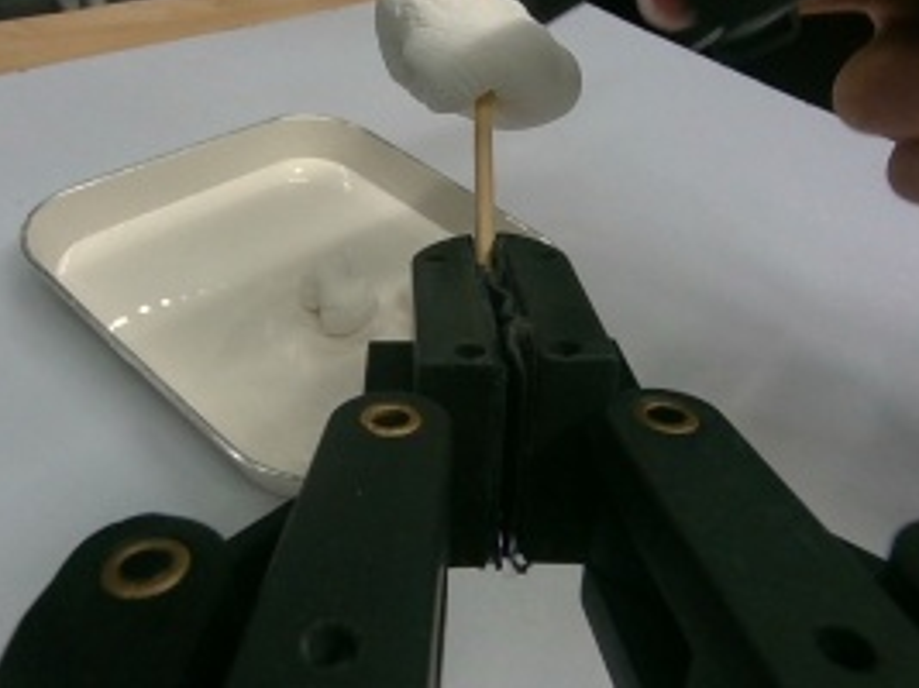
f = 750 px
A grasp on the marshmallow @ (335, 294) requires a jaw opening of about three centimetres.
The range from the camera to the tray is twenty-seven centimetres.
